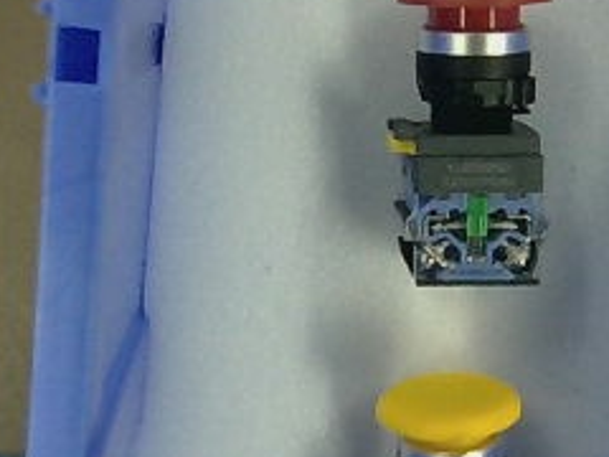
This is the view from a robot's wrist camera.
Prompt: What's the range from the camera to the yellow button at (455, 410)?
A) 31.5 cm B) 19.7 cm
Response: A) 31.5 cm

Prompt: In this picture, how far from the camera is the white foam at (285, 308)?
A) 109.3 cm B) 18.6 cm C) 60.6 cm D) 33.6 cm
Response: D) 33.6 cm

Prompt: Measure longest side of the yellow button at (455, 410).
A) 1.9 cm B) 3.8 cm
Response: B) 3.8 cm

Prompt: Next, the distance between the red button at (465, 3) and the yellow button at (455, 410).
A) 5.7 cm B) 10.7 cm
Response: B) 10.7 cm

